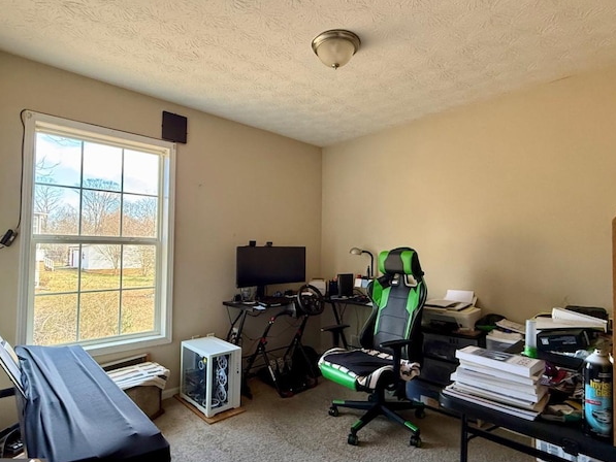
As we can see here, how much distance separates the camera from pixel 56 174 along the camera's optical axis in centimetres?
261

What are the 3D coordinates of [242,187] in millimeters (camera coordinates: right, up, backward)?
(-649, 436, -3607)

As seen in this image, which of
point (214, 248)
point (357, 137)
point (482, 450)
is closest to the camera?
point (482, 450)

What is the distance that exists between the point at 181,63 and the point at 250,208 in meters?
1.55

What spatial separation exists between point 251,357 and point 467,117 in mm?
2950

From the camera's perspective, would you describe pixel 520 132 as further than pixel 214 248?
No

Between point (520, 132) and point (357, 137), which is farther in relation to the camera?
point (357, 137)

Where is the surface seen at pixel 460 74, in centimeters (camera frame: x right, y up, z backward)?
(108, 110, -257)

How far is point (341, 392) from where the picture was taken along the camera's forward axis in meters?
3.20

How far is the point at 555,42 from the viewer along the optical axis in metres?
2.15

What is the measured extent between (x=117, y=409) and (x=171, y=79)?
2.23 metres

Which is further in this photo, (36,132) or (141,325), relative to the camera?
(141,325)

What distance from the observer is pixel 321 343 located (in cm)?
426

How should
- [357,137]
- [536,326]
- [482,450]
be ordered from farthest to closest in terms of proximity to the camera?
1. [357,137]
2. [482,450]
3. [536,326]

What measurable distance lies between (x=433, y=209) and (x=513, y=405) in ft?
8.06

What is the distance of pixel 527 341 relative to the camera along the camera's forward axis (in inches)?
53.5

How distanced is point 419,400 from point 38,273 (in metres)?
2.99

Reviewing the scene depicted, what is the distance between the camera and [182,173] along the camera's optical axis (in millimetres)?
3179

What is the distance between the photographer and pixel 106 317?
111 inches

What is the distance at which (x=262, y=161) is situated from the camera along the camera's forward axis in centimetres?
379

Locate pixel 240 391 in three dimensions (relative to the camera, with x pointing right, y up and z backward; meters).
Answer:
(-0.56, -1.35, -3.02)

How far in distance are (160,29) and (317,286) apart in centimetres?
253

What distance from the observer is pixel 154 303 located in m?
3.08
